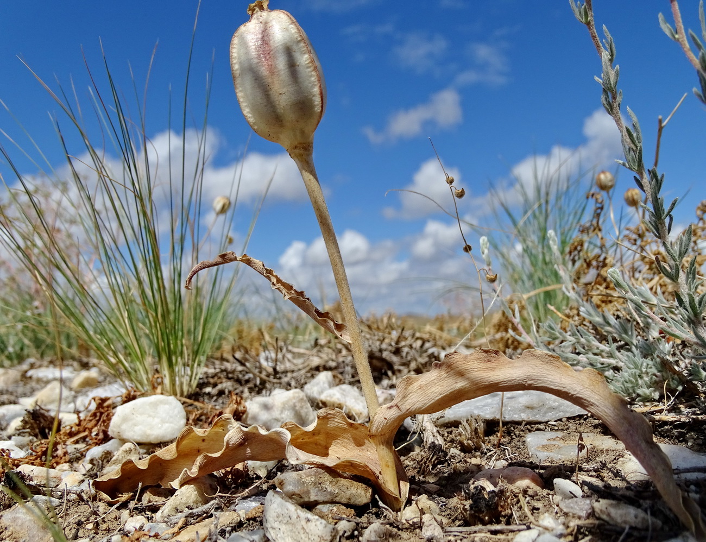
**Question:** Please tell me the depth of the small stone seen at x=513, y=407 as seen from the camera. In cm, please. Round it.
**Answer:** roughly 27cm

**Question:** is the camera less than 10cm away from the plant stem seen at x=339, y=272
**Answer:** no

**Question:** What's the depth to pixel x=650, y=378? In cm, please. Round it.
**Answer:** roughly 25cm

